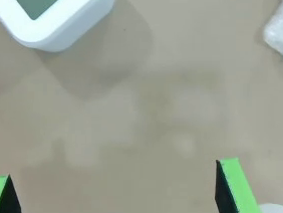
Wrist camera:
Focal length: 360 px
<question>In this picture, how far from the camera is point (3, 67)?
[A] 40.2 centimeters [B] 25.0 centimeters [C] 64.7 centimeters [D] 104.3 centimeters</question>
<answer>B</answer>
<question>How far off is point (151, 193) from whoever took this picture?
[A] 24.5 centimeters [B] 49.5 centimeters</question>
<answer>A</answer>
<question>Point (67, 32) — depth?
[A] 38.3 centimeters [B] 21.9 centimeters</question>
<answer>B</answer>
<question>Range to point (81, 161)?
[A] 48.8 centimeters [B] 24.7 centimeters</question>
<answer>B</answer>
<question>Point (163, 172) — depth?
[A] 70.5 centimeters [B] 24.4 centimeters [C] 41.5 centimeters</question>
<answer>B</answer>
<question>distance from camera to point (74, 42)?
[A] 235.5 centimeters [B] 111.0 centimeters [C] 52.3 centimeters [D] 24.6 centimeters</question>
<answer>D</answer>
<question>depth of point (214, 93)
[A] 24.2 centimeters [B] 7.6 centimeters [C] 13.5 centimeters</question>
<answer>A</answer>
